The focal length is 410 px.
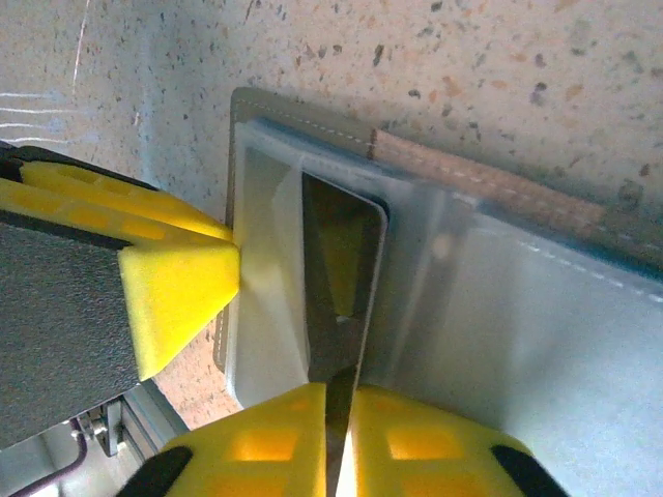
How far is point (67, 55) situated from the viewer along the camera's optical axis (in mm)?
217

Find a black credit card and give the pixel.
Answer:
(347, 259)

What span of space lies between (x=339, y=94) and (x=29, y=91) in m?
0.295

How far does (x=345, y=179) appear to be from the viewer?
0.086m

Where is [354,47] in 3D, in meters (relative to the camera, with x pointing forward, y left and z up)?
(0.091, -0.005, 0.046)

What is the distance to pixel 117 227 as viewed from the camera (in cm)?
9.7

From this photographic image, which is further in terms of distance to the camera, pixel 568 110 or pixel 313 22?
pixel 313 22

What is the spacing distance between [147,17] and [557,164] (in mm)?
155

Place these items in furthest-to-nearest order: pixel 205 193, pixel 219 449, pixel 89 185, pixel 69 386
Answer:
pixel 205 193 > pixel 89 185 > pixel 69 386 > pixel 219 449

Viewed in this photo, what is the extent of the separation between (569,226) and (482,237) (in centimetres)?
1.6

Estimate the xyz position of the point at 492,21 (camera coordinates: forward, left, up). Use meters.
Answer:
(0.071, -0.028, 0.041)

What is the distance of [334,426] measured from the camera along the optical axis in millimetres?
99

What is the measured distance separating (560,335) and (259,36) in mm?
104

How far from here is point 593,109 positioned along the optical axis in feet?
0.208

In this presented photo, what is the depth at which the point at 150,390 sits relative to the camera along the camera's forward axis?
0.252m

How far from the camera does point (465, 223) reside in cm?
7.0

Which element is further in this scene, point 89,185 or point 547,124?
point 89,185

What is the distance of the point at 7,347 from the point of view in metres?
0.085
